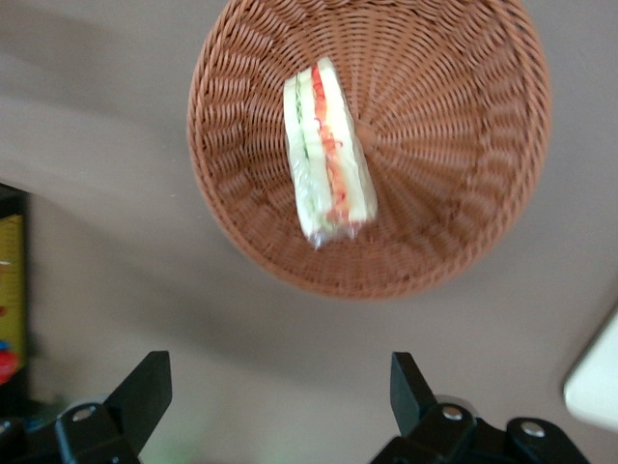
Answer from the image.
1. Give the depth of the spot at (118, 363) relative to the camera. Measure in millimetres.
Close to 506 mm.
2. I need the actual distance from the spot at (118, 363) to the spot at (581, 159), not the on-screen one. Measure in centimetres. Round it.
roughly 59 cm
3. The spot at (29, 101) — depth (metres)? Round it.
The depth is 0.39 m.
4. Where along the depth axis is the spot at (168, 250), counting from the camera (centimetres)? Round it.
About 43 cm from the camera.
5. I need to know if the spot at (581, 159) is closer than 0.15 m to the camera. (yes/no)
No.
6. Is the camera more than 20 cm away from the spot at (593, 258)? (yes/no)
Yes.
